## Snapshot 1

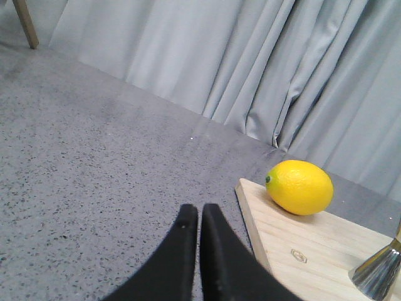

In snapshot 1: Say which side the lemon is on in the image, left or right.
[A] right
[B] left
A
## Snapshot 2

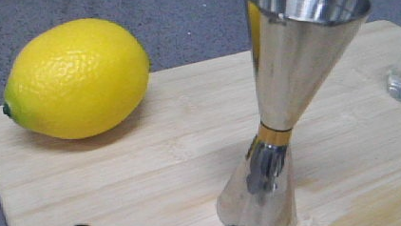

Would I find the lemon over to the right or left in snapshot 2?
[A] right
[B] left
B
